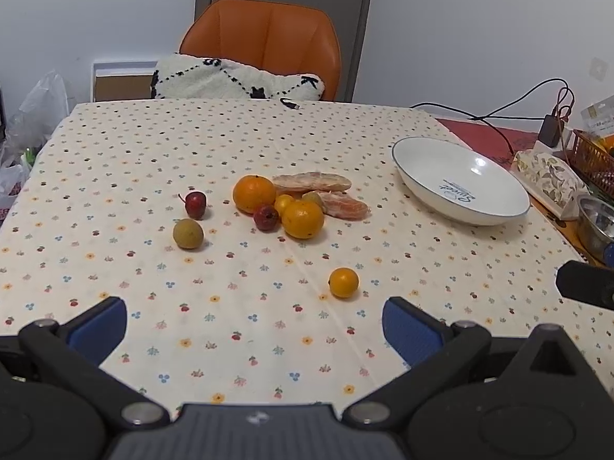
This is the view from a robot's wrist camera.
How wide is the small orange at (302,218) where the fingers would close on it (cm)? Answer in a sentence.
Side to side, the width of the small orange at (302,218) is about 3.9 centimeters.

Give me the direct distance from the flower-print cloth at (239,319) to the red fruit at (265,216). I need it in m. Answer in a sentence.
Between the flower-print cloth at (239,319) and the red fruit at (265,216), the distance is 0.119 meters.

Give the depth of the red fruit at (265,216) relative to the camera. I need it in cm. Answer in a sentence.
The estimated depth of the red fruit at (265,216) from the camera is 37.9 centimeters.

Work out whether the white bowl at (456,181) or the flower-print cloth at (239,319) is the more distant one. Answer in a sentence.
Between the white bowl at (456,181) and the flower-print cloth at (239,319), the more distant from the lens is the white bowl.

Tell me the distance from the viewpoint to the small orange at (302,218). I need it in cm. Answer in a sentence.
The distance between the lens and the small orange at (302,218) is 36.6 centimeters.

